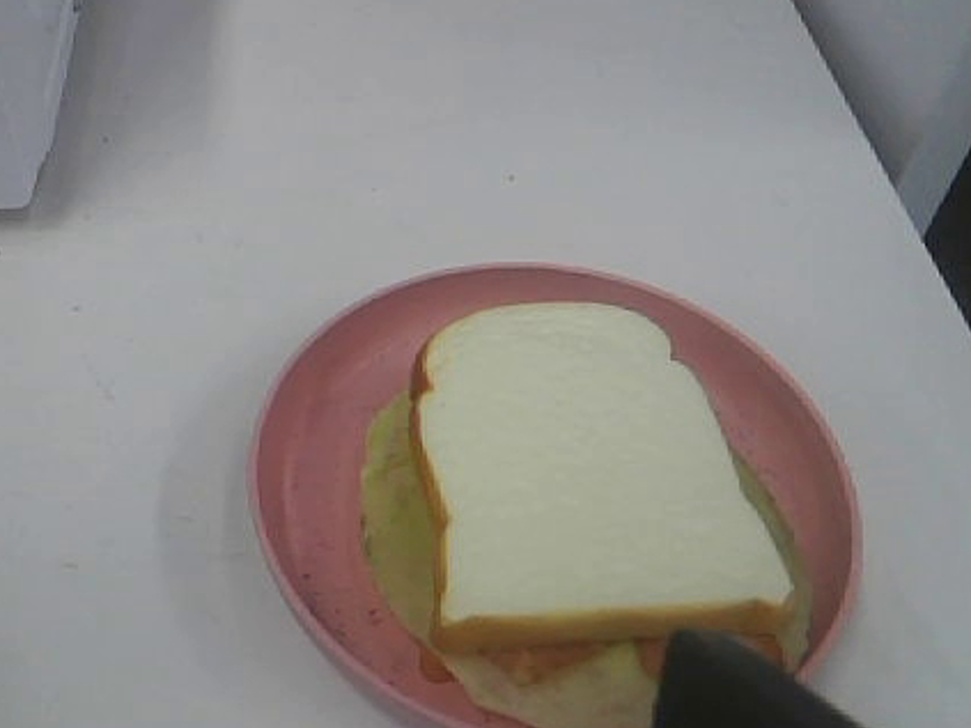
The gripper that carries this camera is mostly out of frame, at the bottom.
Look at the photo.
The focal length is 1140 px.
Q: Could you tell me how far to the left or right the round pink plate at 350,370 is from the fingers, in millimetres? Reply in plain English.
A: The side offset from the fingertips to the round pink plate at 350,370 works out to 20 mm right.
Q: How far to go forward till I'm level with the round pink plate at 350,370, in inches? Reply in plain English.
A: The forward distance from the fingertips along the tool axis to the round pink plate at 350,370 is 13.1 in.
